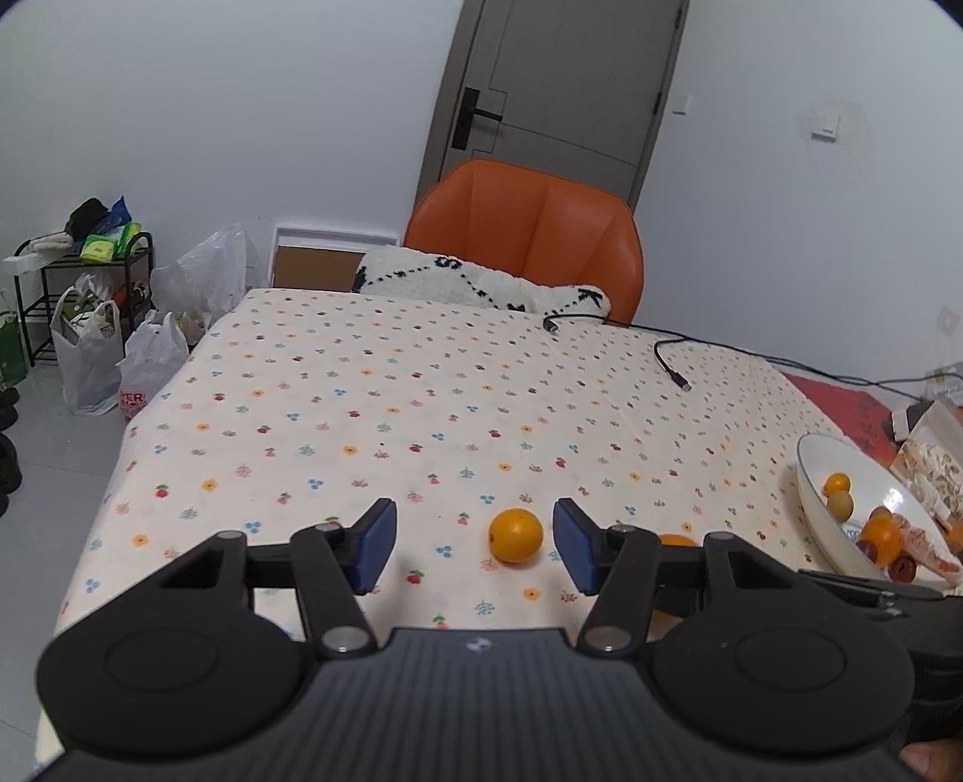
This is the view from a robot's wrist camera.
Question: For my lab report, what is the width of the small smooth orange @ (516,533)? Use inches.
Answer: Roughly 1.0 inches

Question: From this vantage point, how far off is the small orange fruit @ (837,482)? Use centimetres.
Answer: Roughly 28.7 centimetres

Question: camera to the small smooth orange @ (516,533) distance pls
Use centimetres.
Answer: Roughly 19.1 centimetres

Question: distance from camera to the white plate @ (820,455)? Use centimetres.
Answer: Roughly 31.2 centimetres

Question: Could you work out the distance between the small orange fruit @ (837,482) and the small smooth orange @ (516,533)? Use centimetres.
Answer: Roughly 30.4 centimetres

